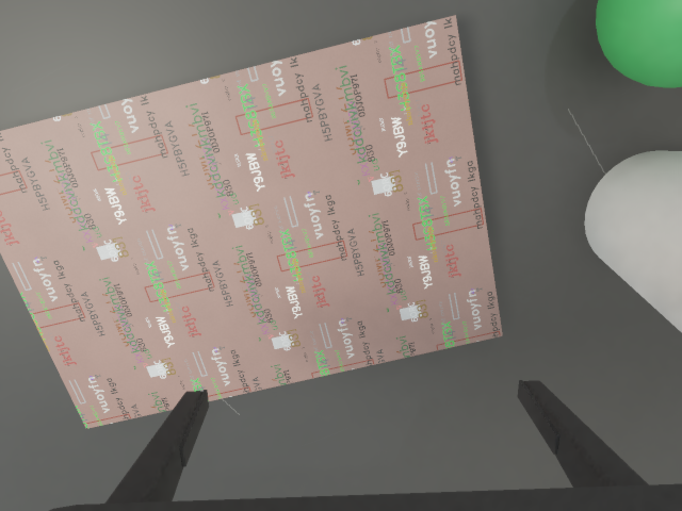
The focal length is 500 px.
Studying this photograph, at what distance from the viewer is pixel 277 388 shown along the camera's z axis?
0.829ft

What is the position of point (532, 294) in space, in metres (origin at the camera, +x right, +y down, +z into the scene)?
(0.092, 0.019, 0.240)

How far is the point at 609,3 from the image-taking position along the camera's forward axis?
17.2cm

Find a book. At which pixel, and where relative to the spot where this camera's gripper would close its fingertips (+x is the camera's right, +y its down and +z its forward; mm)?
[254,226], offset (-45, -61, 36)

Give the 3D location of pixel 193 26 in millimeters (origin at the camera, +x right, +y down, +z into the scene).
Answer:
(-59, -91, 198)

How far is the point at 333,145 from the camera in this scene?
0.20m

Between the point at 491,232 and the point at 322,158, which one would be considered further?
the point at 491,232

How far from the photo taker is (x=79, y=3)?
0.637 feet

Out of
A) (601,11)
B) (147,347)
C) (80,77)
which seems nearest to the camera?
(601,11)

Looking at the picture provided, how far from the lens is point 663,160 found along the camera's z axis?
7.72 inches

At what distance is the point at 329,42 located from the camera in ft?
0.66

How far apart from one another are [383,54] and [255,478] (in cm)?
22.3

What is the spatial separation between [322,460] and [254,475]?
3.8 centimetres

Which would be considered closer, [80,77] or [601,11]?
[601,11]

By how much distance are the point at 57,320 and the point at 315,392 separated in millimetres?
125

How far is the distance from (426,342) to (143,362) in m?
0.13

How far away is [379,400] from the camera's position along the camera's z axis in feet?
0.84

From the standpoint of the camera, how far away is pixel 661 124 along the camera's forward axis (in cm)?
21.6
